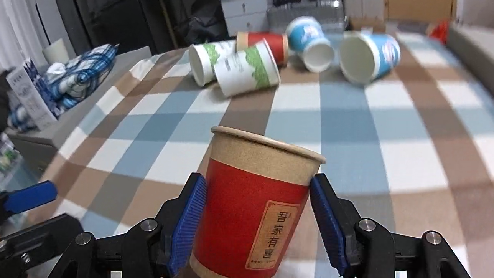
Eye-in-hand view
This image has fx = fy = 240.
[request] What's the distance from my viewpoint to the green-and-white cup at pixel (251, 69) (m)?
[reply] 0.31
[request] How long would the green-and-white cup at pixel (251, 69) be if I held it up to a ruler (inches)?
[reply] 3
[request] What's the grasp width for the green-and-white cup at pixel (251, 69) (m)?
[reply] 0.06
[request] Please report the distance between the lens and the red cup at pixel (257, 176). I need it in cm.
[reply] 10
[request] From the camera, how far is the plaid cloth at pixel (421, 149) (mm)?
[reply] 205
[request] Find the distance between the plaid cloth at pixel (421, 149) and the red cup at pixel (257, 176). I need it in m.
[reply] 0.20
